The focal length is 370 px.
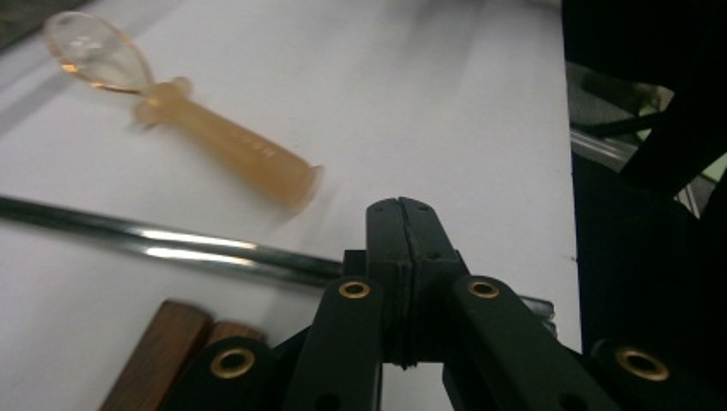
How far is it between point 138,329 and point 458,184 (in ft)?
0.44

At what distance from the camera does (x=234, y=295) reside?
0.12m

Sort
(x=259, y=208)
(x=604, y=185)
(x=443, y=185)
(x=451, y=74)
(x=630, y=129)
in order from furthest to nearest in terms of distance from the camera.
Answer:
(x=630, y=129) → (x=604, y=185) → (x=451, y=74) → (x=443, y=185) → (x=259, y=208)

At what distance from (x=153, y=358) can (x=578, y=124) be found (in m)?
1.28

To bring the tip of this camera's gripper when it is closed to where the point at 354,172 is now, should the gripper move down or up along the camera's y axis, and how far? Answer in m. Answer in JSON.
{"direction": "up", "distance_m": 0.022}

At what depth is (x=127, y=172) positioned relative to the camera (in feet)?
0.46

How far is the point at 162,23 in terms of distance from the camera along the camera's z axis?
19.1 centimetres

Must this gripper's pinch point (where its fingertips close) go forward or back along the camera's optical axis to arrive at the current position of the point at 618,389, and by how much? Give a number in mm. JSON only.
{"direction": "back", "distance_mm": 63}

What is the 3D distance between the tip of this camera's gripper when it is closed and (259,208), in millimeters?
58

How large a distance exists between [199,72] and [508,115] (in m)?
0.16

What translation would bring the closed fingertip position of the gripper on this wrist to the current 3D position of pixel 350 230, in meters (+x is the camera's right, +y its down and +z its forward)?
(-0.015, 0.002, 0.032)

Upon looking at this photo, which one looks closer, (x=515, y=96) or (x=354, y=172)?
(x=354, y=172)

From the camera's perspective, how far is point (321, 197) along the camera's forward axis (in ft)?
0.49

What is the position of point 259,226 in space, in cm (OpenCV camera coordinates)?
(-3.9, 0.8, 13.8)

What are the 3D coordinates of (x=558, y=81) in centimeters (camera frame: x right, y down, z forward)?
(12.2, -7.8, 23.2)

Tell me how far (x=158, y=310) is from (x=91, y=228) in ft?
0.14

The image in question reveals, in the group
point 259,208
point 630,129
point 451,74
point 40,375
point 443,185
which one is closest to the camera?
point 40,375

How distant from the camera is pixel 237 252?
0.13 m

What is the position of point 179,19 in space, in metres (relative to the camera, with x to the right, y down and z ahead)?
(-0.097, -0.098, 0.195)

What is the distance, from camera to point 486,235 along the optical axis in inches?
6.17

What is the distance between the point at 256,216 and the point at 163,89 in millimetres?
67

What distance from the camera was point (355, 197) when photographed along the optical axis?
15.4 cm

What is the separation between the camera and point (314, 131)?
6.70 inches

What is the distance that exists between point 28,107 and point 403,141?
156mm

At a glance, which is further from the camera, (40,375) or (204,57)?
(204,57)

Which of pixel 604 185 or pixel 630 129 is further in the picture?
pixel 630 129

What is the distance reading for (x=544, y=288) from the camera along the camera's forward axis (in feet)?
0.48
